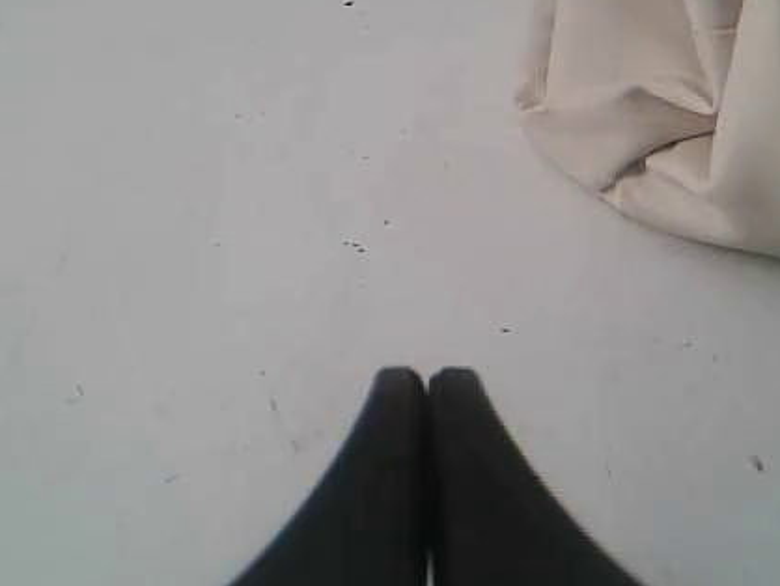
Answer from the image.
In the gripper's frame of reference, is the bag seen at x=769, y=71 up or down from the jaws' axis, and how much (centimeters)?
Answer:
Looks like 1.5 cm up.
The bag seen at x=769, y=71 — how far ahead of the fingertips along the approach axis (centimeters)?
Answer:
About 14.3 cm, forward only.
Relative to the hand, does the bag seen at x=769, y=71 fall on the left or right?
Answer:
From what I can see, right.
